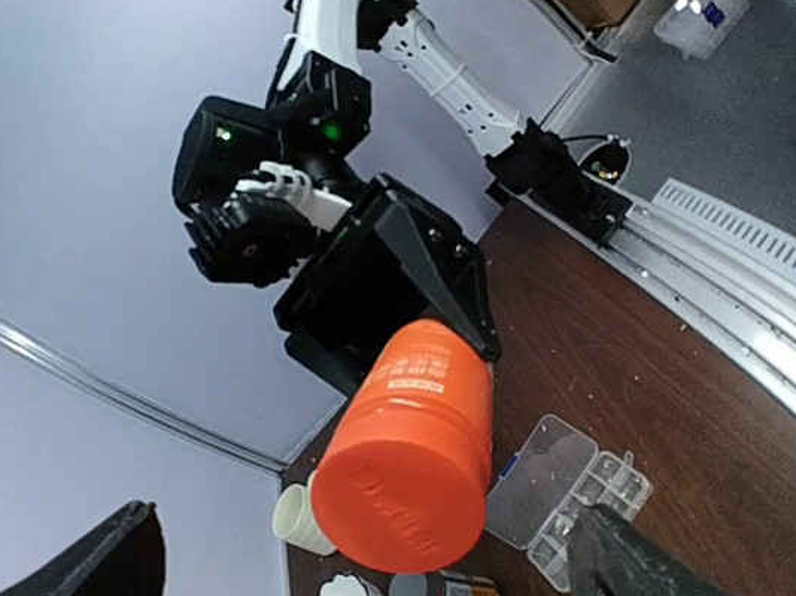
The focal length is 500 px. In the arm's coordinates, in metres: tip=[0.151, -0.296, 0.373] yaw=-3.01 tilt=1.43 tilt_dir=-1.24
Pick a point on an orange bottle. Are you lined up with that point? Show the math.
Orange bottle: pixel (403, 474)
Where the gripper would land, going straight down: (784, 590)
Error right in the picture ≈ -0.011 m
Error up in the picture ≈ 0.028 m
Picture right, in the arm's axes = (cos(yaw), sin(yaw)) = (cos(-3.01), sin(-3.01)) = (-0.991, -0.131)
Picture up, in the arm's axes = (-sin(yaw), cos(yaw)) = (0.131, -0.991)
Move = error right * picture right + error up * picture up = -0.011 * (-0.991, -0.131) + 0.028 * (0.131, -0.991) = (0.015, -0.026) m
Goal = tip + move = (0.151, -0.296) + (0.015, -0.026) = (0.166, -0.322) m
Length of the move = sqrt(0.015^2 + (-0.026)^2) = 0.030 m
Lined up (within 0.02 m)? 0.030 >= 0.02, so no
